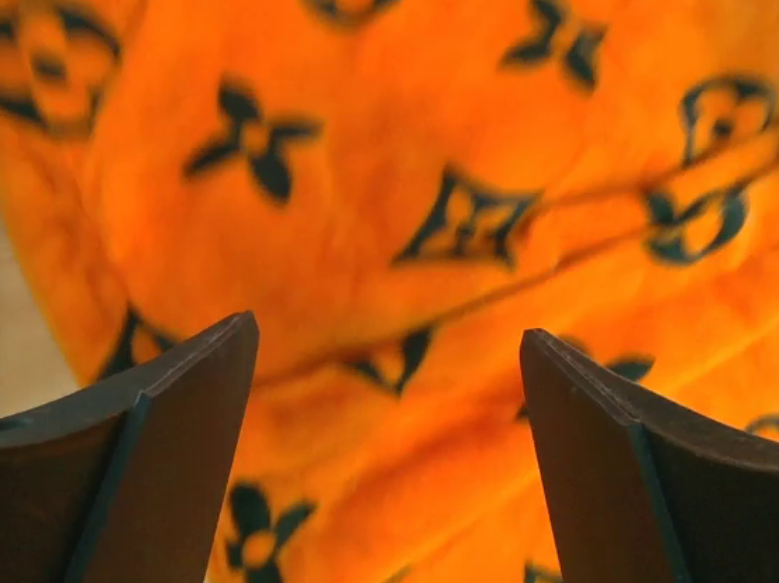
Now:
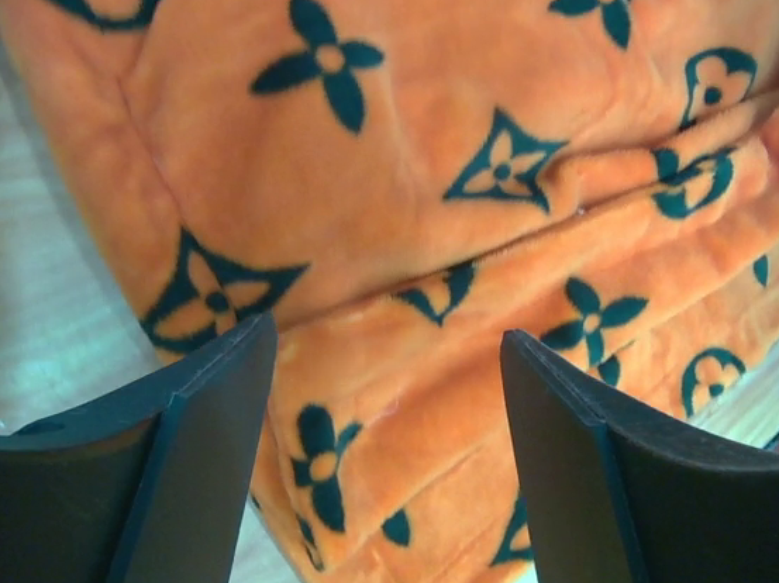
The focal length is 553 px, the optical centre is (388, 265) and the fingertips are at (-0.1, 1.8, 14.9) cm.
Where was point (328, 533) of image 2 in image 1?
out of view
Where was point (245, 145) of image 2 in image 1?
[178, 224]
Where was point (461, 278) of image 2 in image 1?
[415, 343]
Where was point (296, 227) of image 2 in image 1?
[231, 300]
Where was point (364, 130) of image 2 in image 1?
[292, 201]
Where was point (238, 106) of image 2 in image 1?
[171, 189]
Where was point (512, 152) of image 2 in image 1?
[473, 209]
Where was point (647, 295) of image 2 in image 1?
[654, 353]
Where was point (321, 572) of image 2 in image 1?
out of view
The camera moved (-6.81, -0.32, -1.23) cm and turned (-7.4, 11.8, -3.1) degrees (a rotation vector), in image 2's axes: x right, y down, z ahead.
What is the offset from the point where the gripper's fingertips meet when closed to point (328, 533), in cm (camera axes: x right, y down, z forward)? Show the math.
Match in image 1: out of view, so can't triangulate
Depth by eye: about 20.8 cm
Right of the camera = (x - centre x) * depth / focal length = (328 - 388) * 20.8 / 553 = -2.3 cm
Down from the camera = (y - centre y) * depth / focal length = (533 - 265) * 20.8 / 553 = 10.1 cm
From the fingertips = (right, down, depth) - fingertips = (-2.3, 10.1, 20.8) - (-0.1, 1.8, 14.9) = (-2.2, 8.3, 5.9) cm
Between the fingers? no
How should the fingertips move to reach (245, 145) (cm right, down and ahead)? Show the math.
Match in image 1: (178, 224)
Lens distortion: small
With the camera's turn undone = (178, 224) rotated by (7.4, -11.8, 3.1) degrees = (33, 126)
Shift in x = 33 - 245 = -212 px
Pixels from centre = 33 - 388 = -355 px
Depth = (focal length * move right - pixels from centre * move ahead) / shift = (553 * (-6.81) - (-355) * (-1.23)) / (-212) = (-3765.93 - 436.65) / (-212) = -4202.58 / (-212) = 19.8 cm
Right of the camera = (x - centre x) * depth / focal length = (245 - 388) * 19.8 / 553 = -5.1 cm
Down from the camera = (y - centre y) * depth / focal length = (145 - 265) * 19.8 / 553 = -4.3 cm
From the fingertips = (right, down, depth) - fingertips = (-5.1, -4.3, 19.8) - (-0.1, 1.8, 14.9) = (-5.0, -6.1, 4.9) cm
Between the fingers? no
